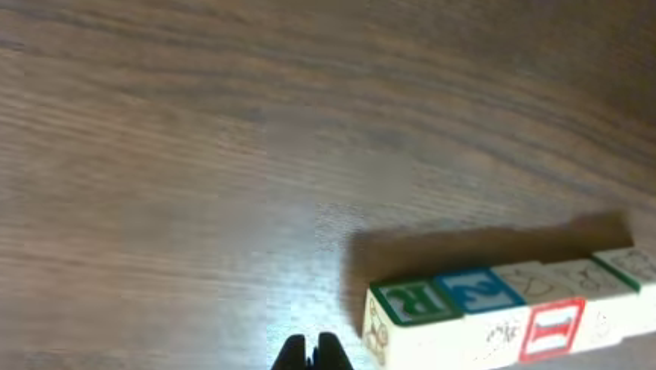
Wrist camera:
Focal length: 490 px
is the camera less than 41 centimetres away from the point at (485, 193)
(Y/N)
Y
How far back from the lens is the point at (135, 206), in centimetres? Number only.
16.3
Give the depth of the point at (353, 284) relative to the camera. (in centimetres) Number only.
20.5
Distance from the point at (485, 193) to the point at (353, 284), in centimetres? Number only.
6.7
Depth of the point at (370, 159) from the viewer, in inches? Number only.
7.3
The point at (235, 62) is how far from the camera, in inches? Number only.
6.1
